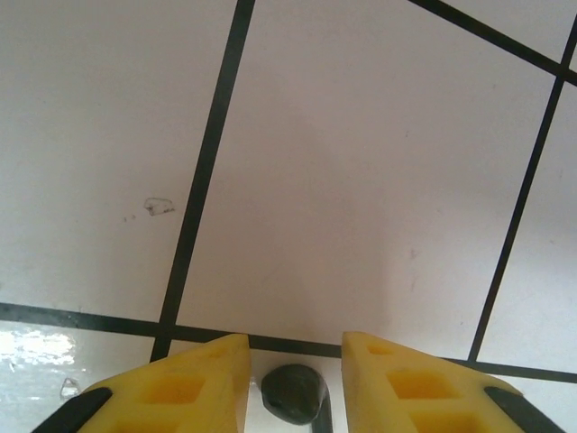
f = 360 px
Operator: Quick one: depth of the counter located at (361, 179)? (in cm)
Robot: 9.7
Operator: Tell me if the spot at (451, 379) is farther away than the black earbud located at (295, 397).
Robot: Nope
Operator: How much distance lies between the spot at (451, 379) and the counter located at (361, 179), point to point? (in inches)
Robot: 2.1
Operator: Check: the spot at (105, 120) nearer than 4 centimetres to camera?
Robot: Nope
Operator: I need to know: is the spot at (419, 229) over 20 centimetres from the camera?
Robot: Nope
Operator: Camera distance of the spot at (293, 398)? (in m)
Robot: 0.094
